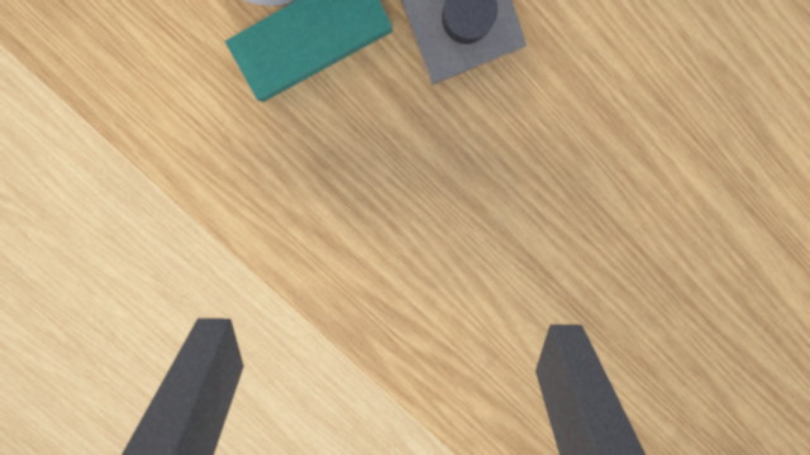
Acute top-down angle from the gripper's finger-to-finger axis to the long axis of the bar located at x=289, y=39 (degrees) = 29
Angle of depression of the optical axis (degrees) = 80
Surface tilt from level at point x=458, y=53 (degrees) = 0
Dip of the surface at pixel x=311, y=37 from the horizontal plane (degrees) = 0
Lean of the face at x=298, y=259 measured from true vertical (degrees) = 90
